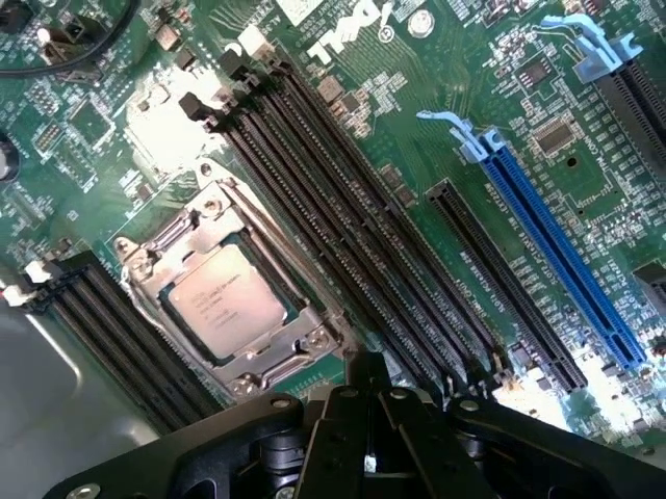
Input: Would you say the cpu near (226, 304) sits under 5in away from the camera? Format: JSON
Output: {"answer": false}
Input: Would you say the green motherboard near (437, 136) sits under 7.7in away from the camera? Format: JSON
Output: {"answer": true}
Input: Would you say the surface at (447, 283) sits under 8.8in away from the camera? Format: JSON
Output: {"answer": true}
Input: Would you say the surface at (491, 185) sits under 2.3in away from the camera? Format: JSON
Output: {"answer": false}
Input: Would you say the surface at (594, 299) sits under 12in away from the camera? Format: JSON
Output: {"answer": true}
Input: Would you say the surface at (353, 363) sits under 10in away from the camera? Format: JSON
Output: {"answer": true}
